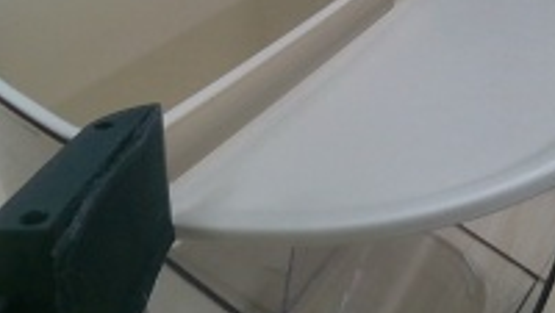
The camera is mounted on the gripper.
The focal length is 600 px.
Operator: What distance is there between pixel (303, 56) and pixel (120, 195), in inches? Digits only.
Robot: 4
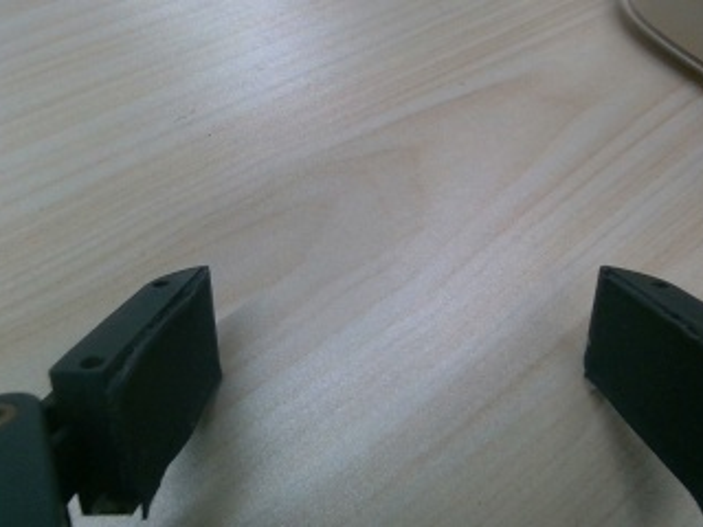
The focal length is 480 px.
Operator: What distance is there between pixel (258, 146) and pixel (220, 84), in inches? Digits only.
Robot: 1
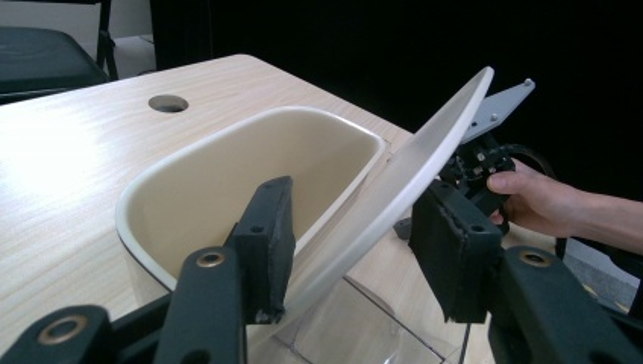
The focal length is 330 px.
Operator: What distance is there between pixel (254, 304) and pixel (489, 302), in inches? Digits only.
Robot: 2
